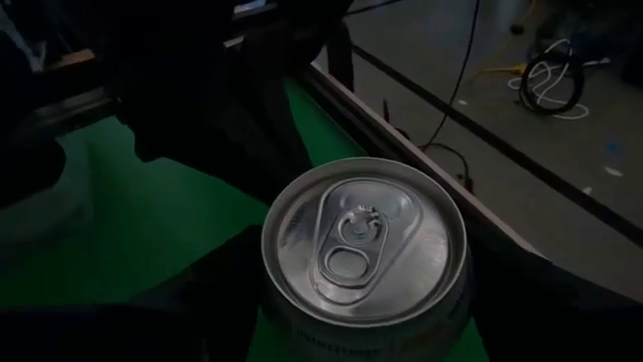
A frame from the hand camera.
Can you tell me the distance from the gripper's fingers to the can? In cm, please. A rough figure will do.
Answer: 2 cm.
